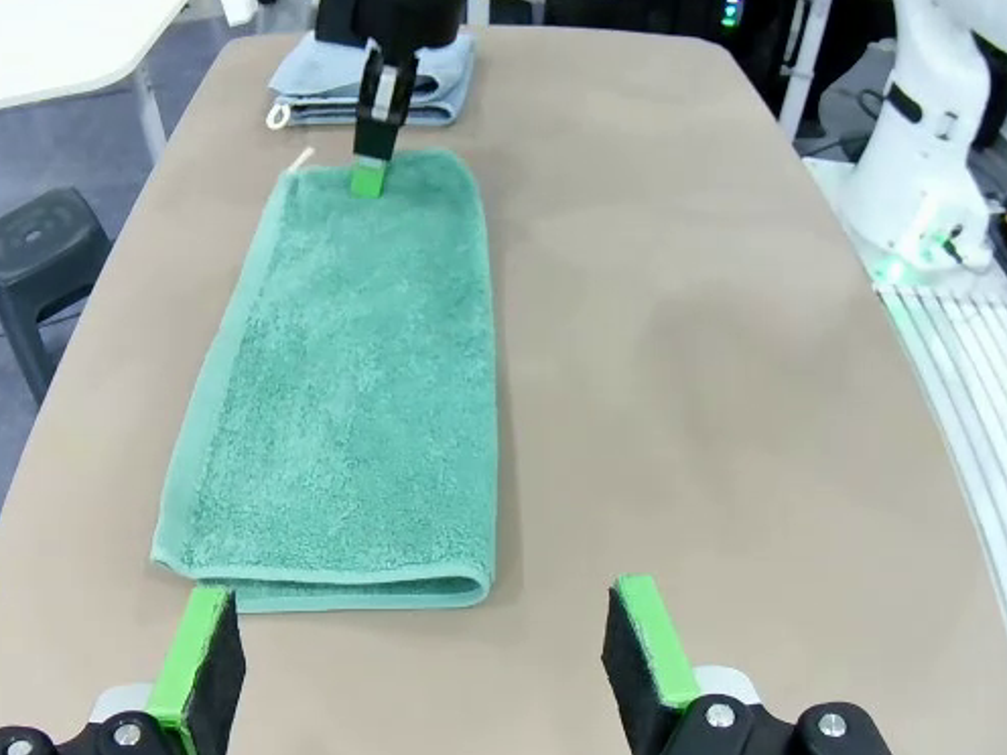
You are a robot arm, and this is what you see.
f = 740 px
If the robot picked up the light blue-grey towel at [317, 78] and carried it to the green towel at [331, 486], would that object end up farther from the camera or closer to it than where it started? Format: JSON Answer: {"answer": "closer"}
in the photo, does the green towel at [331, 486] have to go down or up to get to the light blue-grey towel at [317, 78]? Format: JSON Answer: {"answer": "up"}
width of the green towel at [331, 486] less than 110 mm? Format: JSON Answer: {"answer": false}
